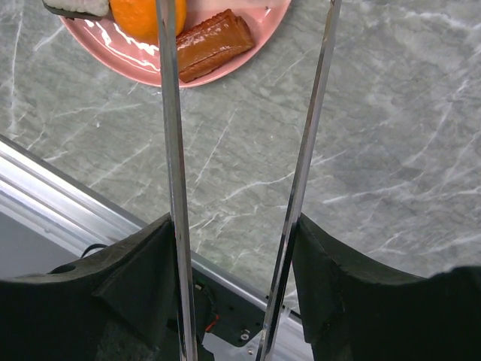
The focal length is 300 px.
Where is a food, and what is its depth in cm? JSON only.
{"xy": [214, 45], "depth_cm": 23.1}
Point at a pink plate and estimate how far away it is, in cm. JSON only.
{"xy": [128, 61], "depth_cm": 25.7}
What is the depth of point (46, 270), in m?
0.379
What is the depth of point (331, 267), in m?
0.078
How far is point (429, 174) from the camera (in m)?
0.278
